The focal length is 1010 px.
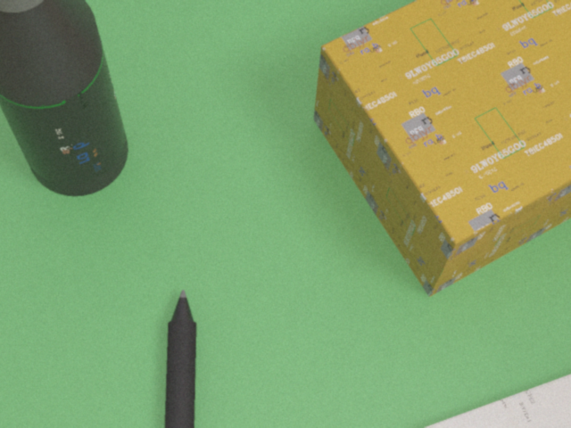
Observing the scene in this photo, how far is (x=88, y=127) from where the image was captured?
1.577 feet

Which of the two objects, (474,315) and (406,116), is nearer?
(406,116)

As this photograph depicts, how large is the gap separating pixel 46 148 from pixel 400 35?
0.179m

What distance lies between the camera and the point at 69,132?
0.475 metres

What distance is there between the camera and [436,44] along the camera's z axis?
49.2 centimetres

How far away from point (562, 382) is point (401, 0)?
24.0 centimetres

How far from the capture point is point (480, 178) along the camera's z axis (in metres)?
0.464

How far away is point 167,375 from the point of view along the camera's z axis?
0.493 meters

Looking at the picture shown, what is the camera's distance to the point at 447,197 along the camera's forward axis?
1.510 ft

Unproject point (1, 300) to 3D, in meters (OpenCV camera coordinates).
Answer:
(-0.145, 0.044, 0.516)

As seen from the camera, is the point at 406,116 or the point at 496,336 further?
the point at 496,336

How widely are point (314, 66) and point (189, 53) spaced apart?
0.234 ft

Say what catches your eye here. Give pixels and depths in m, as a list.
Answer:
- box [487, 123]: 0.475 m

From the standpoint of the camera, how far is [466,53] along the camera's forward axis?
0.490 meters

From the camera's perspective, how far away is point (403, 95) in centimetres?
48.0

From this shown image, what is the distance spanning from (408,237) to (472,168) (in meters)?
0.058

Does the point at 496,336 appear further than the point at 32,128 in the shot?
Yes

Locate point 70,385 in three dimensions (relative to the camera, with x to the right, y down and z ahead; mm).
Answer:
(-106, 85, 500)
